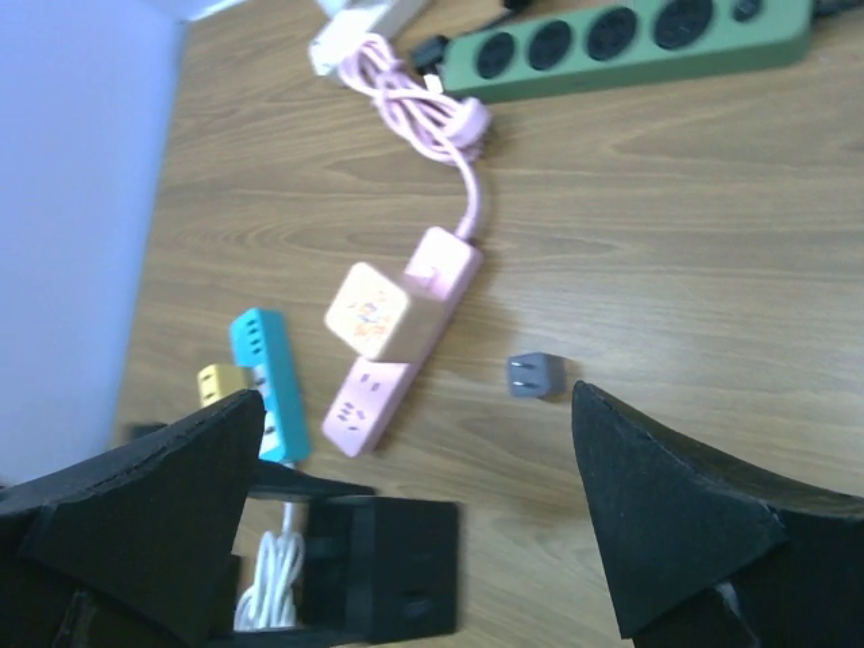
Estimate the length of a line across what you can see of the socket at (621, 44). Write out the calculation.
Physical size ≈ 24.6 cm
Opposite edges: (443, 67), (810, 21)
Size in pixels = sqrt((810 - 443)^2 + (67 - 21)^2) = 370 px
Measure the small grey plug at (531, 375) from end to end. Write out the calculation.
Physical size ≈ 4.2 cm
Opposite edges: (506, 375), (566, 375)
Size in pixels = 566 - 506 = 60 px
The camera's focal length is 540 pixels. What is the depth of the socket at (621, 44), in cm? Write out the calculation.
Depth = focal length * physical size / size in pixels = 540 * 24.6 / 370 = 35.9 cm
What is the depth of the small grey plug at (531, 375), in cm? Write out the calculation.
Depth = focal length * physical size / size in pixels = 540 * 4.2 / 60 = 37.8 cm
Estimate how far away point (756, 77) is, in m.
0.324
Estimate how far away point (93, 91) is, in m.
0.728
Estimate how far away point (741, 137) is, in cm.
32.5
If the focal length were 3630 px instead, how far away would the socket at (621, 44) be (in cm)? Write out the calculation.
Depth = focal length * physical size / size in pixels = 3630 * 24.6 / 370 = 241.3 cm
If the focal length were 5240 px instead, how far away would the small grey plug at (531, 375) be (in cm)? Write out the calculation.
Depth = focal length * physical size / size in pixels = 5240 * 4.2 / 60 = 366.8 cm
